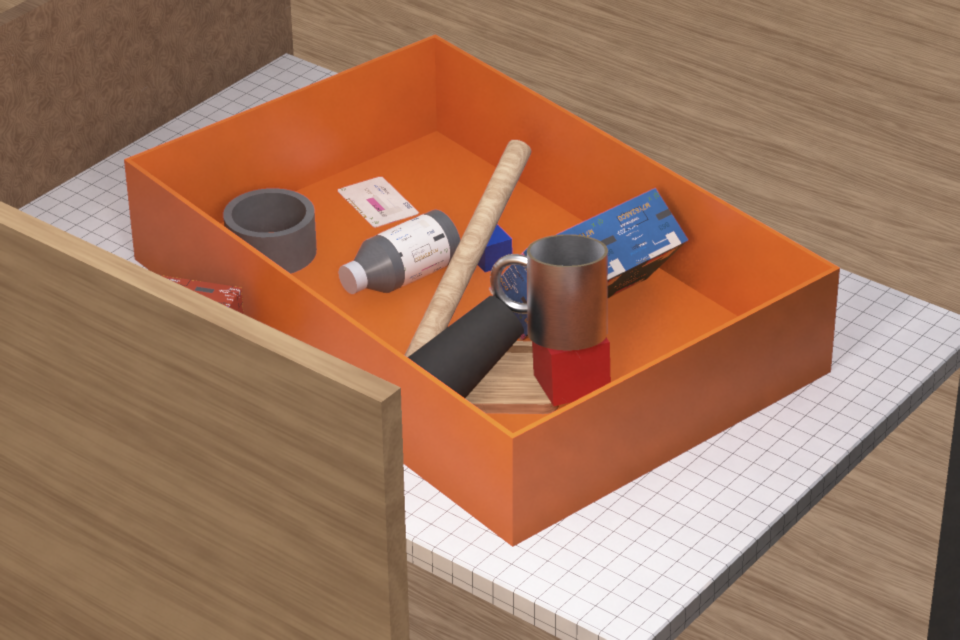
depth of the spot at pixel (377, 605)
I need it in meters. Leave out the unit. 1.70
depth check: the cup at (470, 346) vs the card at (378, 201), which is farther card
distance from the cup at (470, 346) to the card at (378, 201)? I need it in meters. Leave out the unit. 0.41
